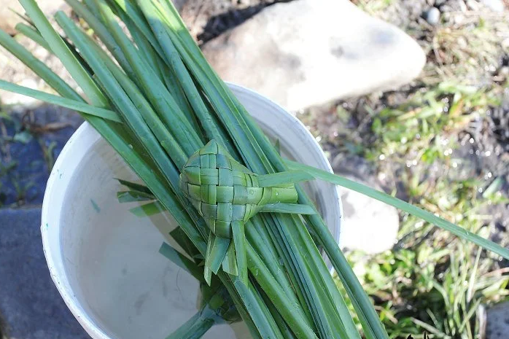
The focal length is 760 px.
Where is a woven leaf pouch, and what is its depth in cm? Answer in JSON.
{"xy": [231, 203], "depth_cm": 65.4}
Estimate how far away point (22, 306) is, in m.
0.946
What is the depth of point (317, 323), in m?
0.678
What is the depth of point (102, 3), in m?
0.764
